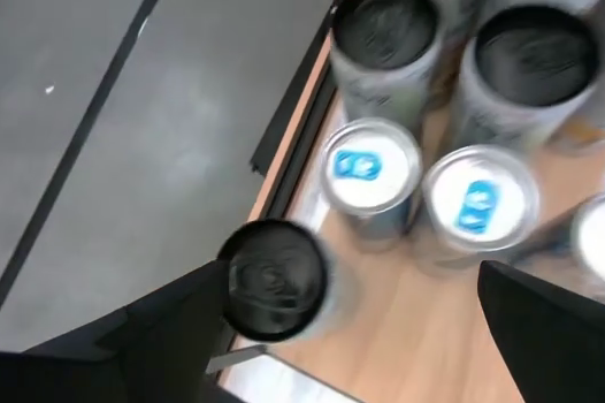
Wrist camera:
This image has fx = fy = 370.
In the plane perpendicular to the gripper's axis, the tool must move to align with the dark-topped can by 3 cm left and 3 cm down.
